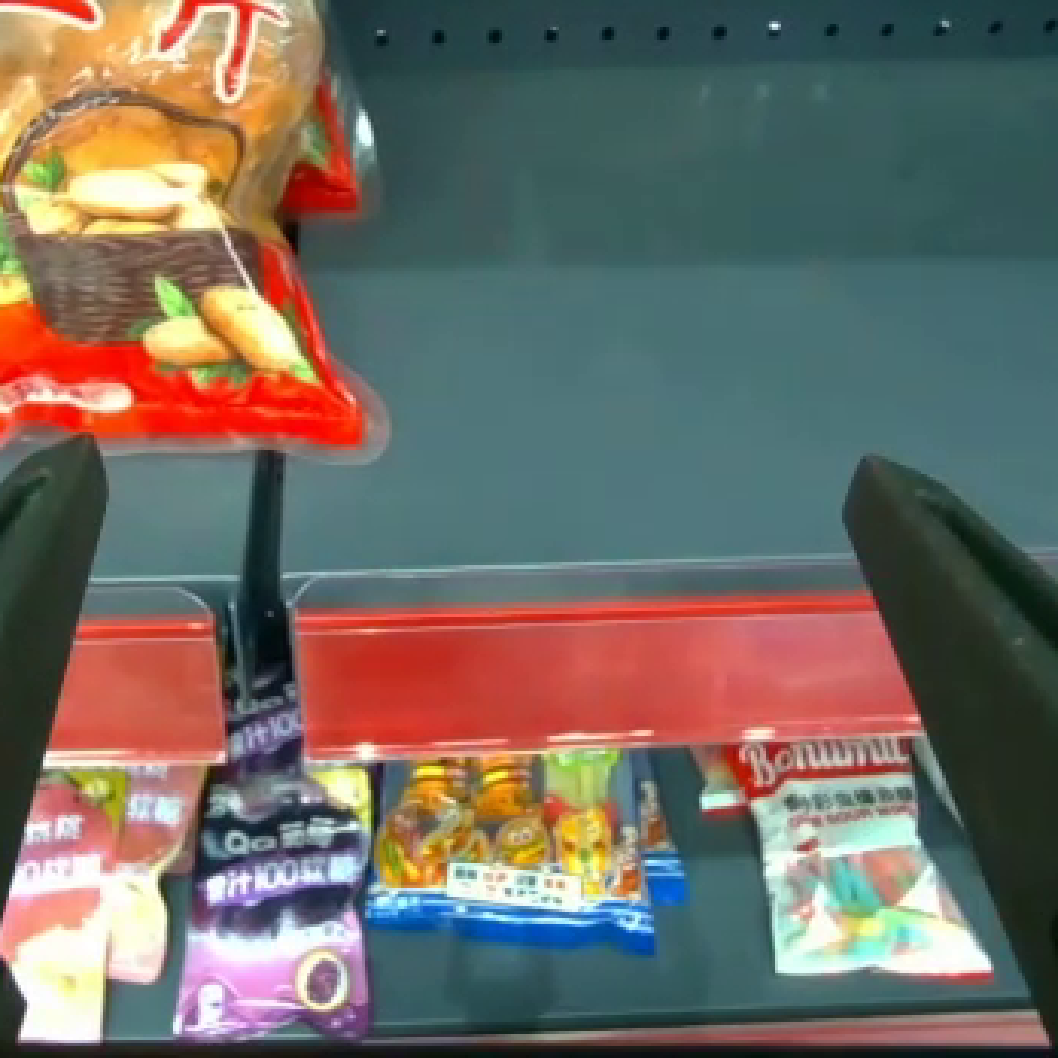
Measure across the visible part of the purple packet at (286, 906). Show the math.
True span ≈ 10.0 cm
Opposite edges: (194, 908), (355, 905)
Apparent span = sqrt((355 - 194)^2 + (908 - 905)^2) = 161 px
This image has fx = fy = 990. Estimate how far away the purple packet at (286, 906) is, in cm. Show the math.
Distance from the camera = focal length * true span / apparent span = 990 * 10.0 / 161 = 61.5 cm
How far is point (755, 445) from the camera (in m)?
0.278
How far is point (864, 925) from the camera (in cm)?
56.4
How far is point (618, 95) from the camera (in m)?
0.412
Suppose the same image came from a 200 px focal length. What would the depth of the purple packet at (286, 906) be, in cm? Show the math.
Distance from the camera = focal length * true span / apparent span = 200 * 10.0 / 161 = 12.4 cm
